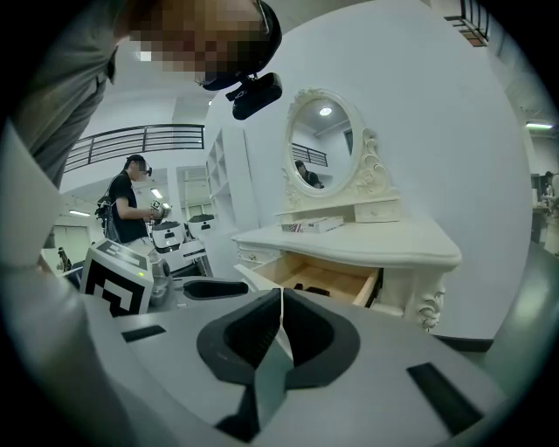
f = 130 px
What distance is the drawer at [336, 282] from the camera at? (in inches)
Roughly 14.8 in

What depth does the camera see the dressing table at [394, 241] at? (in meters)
Roughly 0.236 m

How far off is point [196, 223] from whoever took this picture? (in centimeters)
Roughly 221.1 cm

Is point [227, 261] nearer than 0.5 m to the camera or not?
Nope

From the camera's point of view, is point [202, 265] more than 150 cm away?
Yep

